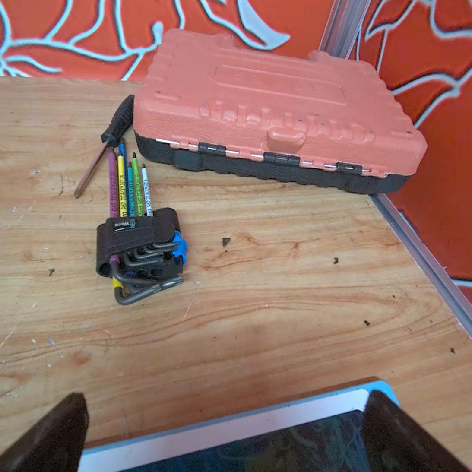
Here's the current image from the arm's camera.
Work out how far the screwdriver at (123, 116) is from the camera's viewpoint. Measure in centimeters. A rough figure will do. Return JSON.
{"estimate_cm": 30}

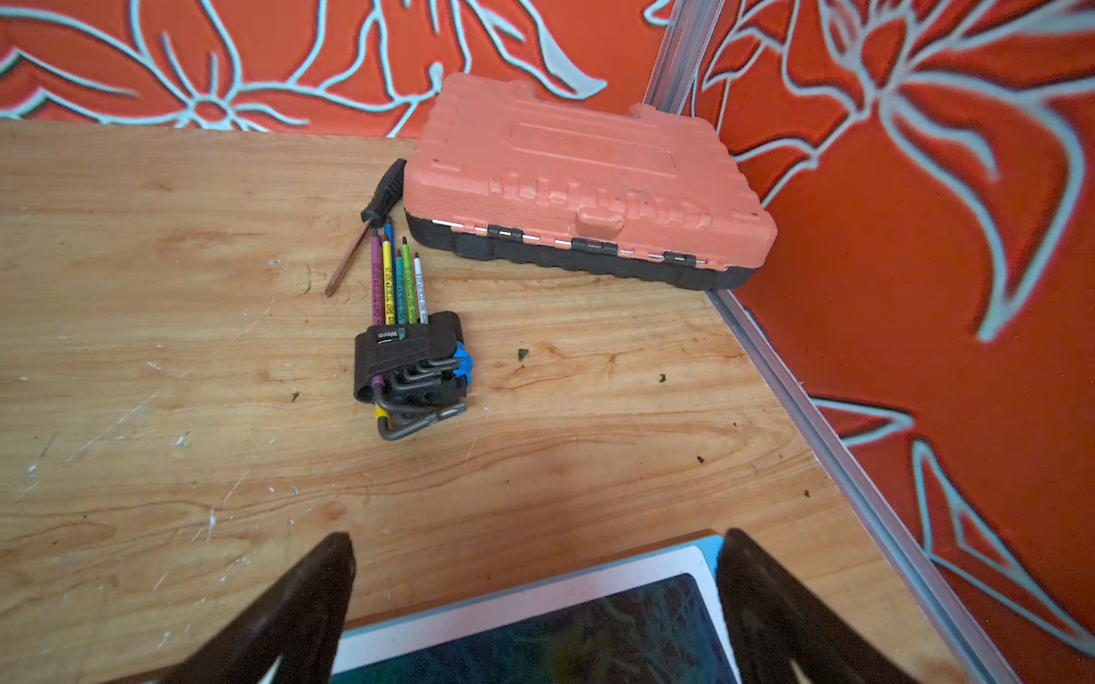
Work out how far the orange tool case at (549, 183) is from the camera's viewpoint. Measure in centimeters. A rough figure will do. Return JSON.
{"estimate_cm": 26}

